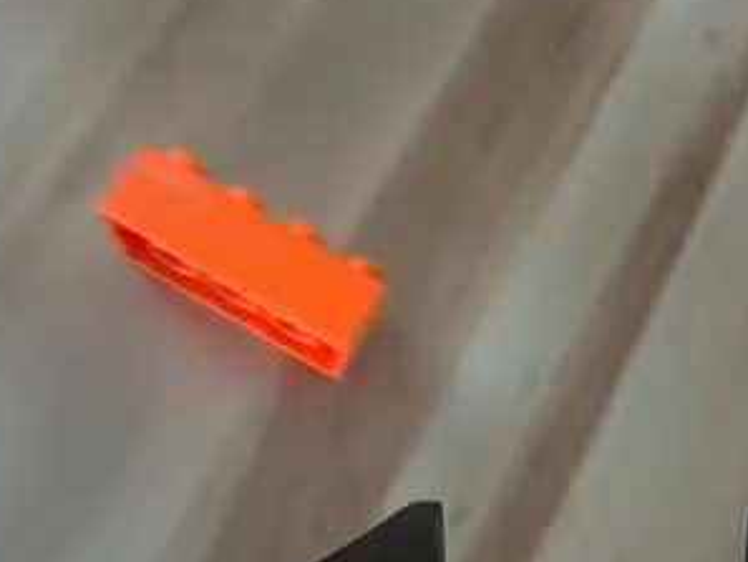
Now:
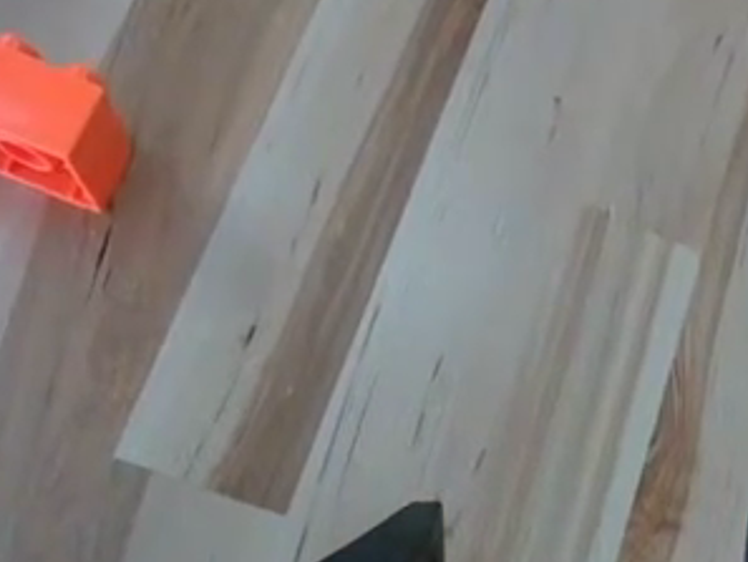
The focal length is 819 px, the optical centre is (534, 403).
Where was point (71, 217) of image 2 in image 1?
[311, 379]
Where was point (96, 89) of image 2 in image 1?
[376, 285]
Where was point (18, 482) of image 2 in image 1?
out of view
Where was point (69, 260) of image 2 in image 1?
[302, 423]
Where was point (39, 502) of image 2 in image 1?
out of view
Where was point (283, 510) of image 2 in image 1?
out of view
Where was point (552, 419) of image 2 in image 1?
out of view
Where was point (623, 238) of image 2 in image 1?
out of view
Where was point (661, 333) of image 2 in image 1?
out of view
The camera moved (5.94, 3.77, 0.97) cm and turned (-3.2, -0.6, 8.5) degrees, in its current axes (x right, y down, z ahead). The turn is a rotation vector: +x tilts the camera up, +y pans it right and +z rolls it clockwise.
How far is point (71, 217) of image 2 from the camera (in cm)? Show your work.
In image 1: (311, 379)
Lens distortion: small
Corrected for the turn = (311, 379) rotated by (3.2, 0.6, -8.5) degrees = (315, 366)
Shift in x = 315 - 71 = 244 px
Pixels from centre = 315 - 534 = -219 px
Depth = (focal length * move right - pixels from centre * move ahead) / shift = (819 * 5.94 - (-219) * 0.97) / 244 = (4864.86 - (-212.43)) / 244 = 5077.29 / 244 = 20.8 cm
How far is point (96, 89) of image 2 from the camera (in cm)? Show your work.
In image 1: (376, 285)
Lens distortion: small
Corrected for the turn = (376, 285) rotated by (3.2, 0.6, -8.5) degrees = (364, 263)
Shift in x = 364 - 96 = 268 px
Pixels from centre = 364 - 534 = -170 px
Depth = (focal length * move right - pixels from centre * move ahead) / shift = (819 * 5.94 - (-170) * 0.97) / 268 = (4864.86 - (-164.9)) / 268 = 5029.76 / 268 = 18.8 cm
